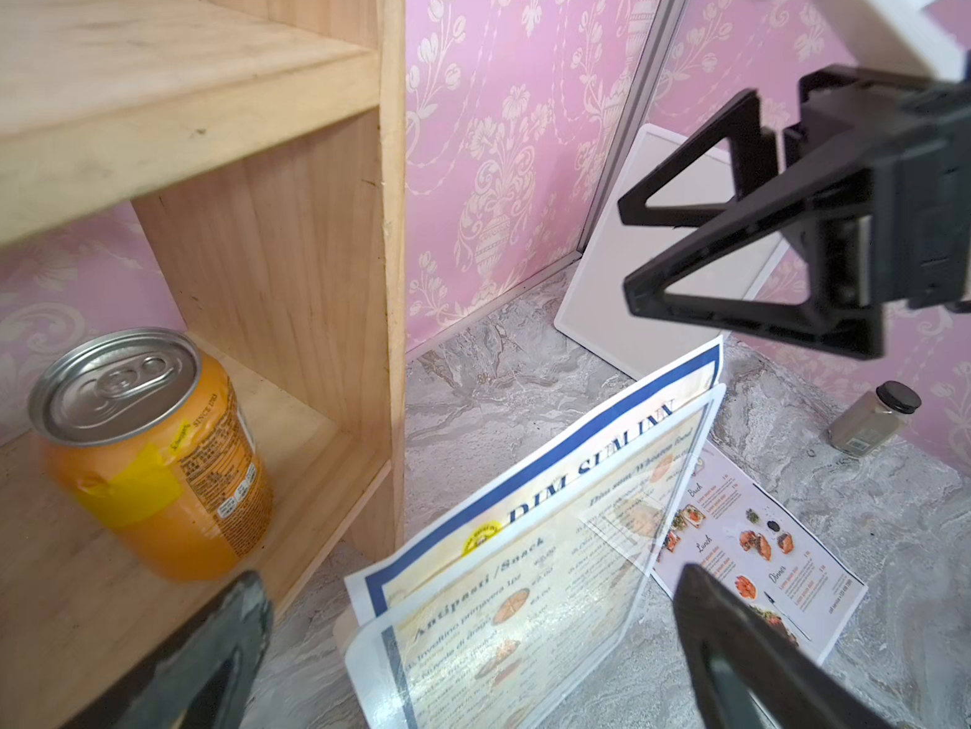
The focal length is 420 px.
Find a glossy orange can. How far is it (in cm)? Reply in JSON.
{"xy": [134, 408], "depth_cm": 14.9}
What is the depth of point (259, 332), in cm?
27.0
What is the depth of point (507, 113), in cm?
54.1
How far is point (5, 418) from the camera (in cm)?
31.5
